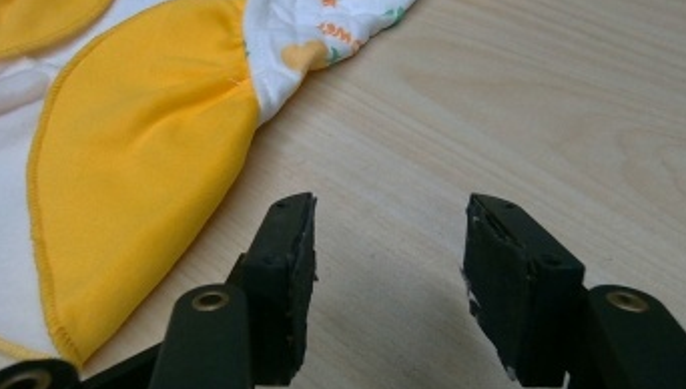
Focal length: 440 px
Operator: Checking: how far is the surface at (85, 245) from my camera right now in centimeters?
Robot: The depth is 12.5cm.
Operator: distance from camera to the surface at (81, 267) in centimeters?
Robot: Depth: 12.1cm.
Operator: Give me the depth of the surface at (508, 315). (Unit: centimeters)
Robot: About 7.4cm.
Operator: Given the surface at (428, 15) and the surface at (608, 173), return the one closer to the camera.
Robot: The nearer one is the surface at (608, 173).
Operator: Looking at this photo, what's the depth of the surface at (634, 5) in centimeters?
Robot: The camera is 18.0cm from the surface at (634, 5).
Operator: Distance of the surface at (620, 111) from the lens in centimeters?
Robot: That's 15.1cm.
